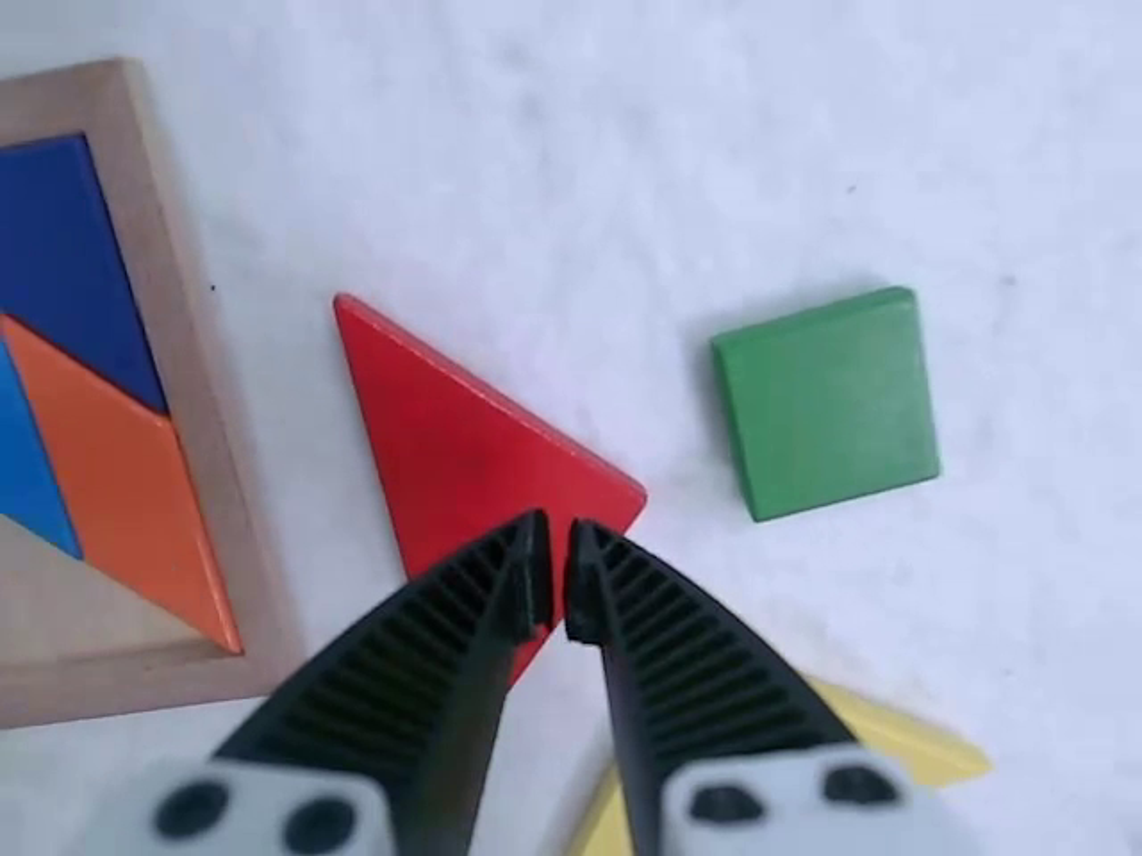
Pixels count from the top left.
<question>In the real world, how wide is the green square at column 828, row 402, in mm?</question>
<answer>About 36 mm, judging by the image.</answer>
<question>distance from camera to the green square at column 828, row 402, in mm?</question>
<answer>Close to 144 mm.</answer>
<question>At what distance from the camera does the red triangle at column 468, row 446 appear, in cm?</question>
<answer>The depth is 14.9 cm.</answer>
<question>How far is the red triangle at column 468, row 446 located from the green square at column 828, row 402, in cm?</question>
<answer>That's roughly 6.6 cm.</answer>
